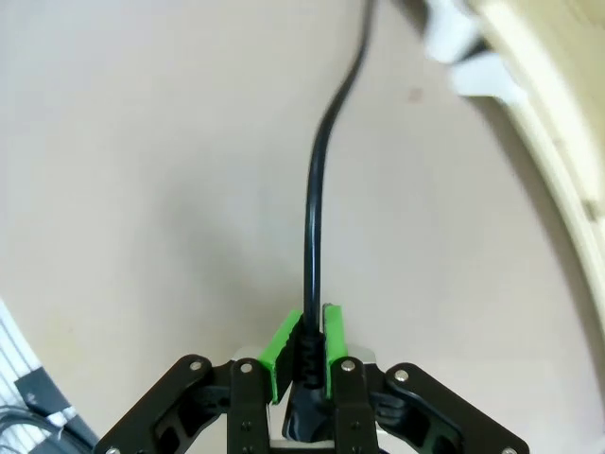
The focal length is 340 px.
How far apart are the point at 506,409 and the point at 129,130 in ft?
1.302

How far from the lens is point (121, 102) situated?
20.9 cm

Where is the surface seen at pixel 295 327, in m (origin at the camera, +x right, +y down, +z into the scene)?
(-0.003, 0.037, 0.134)

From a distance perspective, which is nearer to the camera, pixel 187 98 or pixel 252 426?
pixel 252 426

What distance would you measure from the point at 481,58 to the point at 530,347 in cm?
25.8

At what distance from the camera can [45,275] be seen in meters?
0.197

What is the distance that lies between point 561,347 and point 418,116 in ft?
0.902

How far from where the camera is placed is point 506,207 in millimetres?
256

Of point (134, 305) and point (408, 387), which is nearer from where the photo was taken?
point (408, 387)

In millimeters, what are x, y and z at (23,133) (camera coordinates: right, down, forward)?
(-218, -78, 195)

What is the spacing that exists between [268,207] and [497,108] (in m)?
0.221

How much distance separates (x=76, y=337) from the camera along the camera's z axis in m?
0.199

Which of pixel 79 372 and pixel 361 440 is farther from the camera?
pixel 79 372

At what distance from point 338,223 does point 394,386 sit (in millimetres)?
149

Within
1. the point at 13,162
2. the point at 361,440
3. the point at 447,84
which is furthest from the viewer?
the point at 447,84

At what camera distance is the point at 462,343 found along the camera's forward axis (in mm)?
247

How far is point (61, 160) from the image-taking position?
0.660 feet

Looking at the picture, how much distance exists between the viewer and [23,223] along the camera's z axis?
7.64 inches

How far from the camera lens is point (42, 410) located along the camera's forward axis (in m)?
0.295

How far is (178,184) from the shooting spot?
0.216 m

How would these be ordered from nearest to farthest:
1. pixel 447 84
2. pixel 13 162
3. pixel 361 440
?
pixel 361 440 < pixel 13 162 < pixel 447 84

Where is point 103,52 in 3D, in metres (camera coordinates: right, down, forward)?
(-0.154, -0.141, 0.207)

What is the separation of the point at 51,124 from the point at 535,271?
0.423 meters
